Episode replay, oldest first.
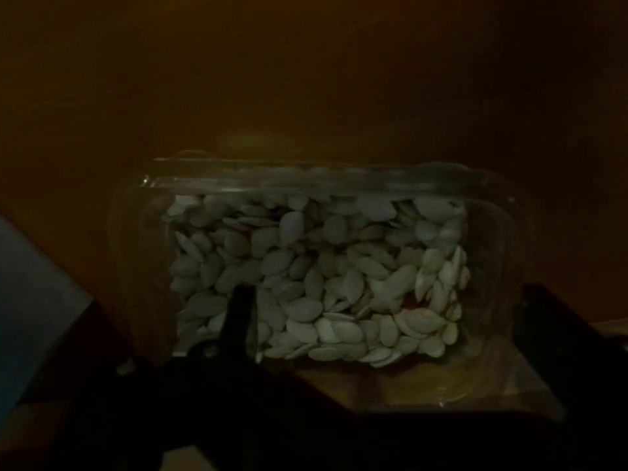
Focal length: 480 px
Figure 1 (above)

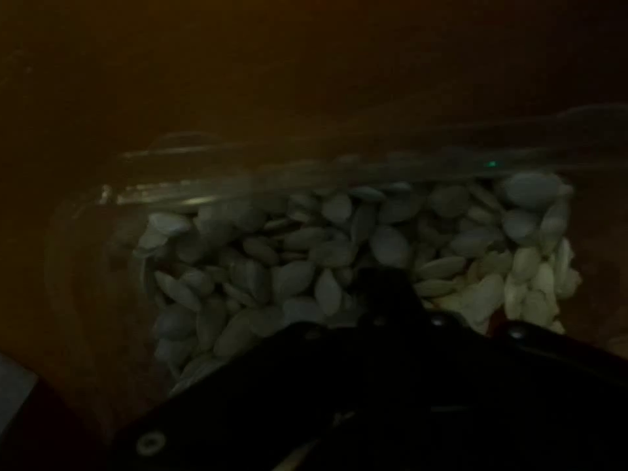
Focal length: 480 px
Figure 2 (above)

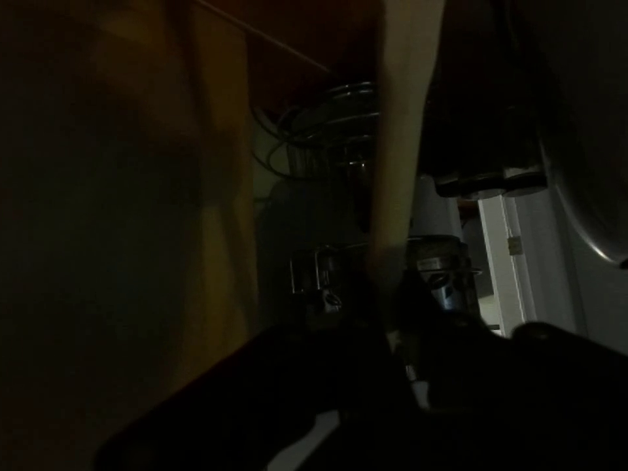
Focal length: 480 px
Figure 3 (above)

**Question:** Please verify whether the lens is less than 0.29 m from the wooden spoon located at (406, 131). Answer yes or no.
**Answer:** yes

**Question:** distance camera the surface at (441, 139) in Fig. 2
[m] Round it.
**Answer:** 0.18

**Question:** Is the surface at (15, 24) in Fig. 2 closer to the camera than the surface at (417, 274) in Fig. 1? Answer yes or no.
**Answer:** yes

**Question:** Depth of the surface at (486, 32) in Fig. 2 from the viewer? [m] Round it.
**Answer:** 0.17

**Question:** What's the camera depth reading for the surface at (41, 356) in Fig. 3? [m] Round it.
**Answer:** 0.19

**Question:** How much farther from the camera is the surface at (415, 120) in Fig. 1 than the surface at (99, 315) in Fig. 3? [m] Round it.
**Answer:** 0.03

